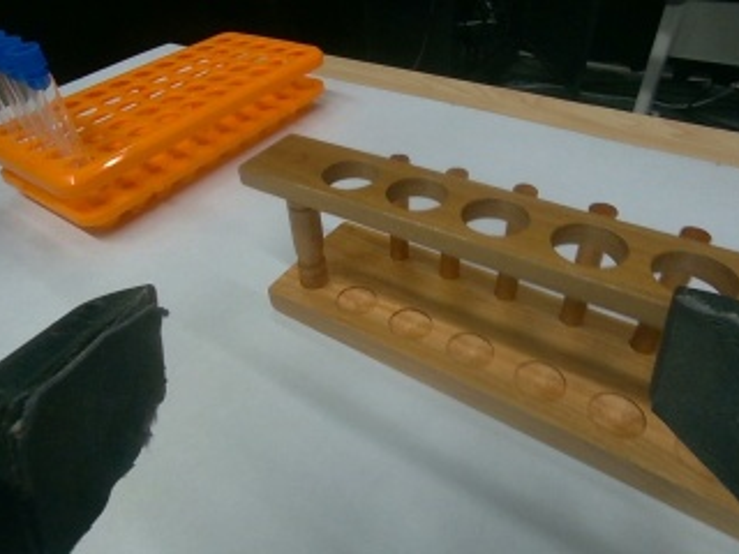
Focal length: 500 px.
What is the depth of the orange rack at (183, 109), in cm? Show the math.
Physical size ≈ 23.9 cm
Opposite edges: (21, 189), (318, 66)
Size in pixels = √((318 − 21)² + (189 − 66)²) = 321 px
Depth = focal length × physical size / size in pixels = 500 × 23.9 / 321 = 37.2 cm
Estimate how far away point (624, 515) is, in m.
0.176
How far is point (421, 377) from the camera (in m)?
0.222
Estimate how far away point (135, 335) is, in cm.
7.6
